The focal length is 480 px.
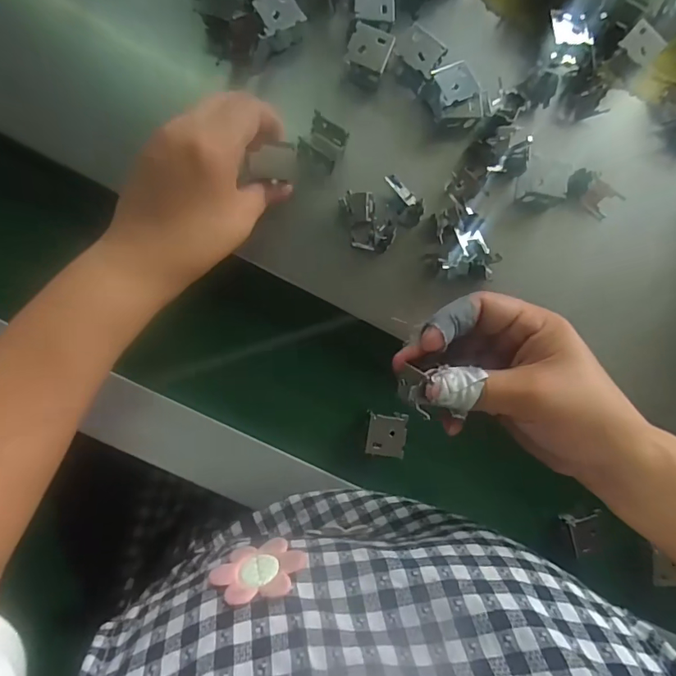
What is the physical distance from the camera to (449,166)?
1.241 ft

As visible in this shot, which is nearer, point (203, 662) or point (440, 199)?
point (203, 662)

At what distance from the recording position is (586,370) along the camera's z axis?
238 millimetres

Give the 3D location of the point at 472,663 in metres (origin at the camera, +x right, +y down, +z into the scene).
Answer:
(0.052, 0.127, 0.189)

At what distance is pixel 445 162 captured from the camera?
0.378 metres

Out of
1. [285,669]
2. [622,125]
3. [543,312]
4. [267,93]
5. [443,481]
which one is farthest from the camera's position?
[443,481]

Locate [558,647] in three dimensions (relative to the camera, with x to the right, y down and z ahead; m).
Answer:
(0.087, 0.122, 0.190)

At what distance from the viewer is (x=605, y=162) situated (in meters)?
0.392

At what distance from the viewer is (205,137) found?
0.794 feet

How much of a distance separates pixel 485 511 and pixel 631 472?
0.874ft

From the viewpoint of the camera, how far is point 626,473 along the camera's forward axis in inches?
9.60

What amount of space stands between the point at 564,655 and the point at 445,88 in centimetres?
34.3

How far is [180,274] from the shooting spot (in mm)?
258

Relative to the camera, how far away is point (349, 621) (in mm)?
202

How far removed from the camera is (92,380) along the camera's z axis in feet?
0.824

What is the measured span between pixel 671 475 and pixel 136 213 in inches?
11.75

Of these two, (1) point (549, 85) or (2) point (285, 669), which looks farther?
(1) point (549, 85)

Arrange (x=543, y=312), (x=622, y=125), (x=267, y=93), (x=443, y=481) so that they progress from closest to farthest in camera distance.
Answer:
(x=543, y=312) < (x=267, y=93) < (x=622, y=125) < (x=443, y=481)

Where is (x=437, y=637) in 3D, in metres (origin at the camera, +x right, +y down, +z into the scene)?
(0.041, 0.123, 0.198)

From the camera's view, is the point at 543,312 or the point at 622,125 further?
the point at 622,125

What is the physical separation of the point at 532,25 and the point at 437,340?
30.6 cm

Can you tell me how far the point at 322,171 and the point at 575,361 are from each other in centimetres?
22.8

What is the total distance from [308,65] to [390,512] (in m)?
0.326
